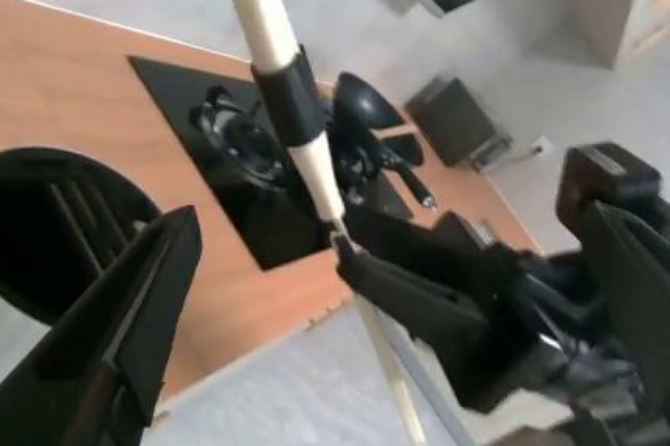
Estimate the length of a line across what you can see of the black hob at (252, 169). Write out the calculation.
True size ≈ 39.9 cm
Edges: (189, 69), (306, 254)
Size in the image = √((306 - 189)² + (254 - 69)²) = 219 px
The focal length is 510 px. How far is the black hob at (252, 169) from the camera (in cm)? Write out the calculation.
Distance from the camera = focal length · true size / size in the image = 510 · 39.9 / 219 = 92.9 cm
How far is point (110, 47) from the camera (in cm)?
79.4
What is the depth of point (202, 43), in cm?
97.6
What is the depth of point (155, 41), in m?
0.890
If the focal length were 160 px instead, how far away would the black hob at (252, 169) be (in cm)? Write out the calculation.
Distance from the camera = focal length · true size / size in the image = 160 · 39.9 / 219 = 29.2 cm
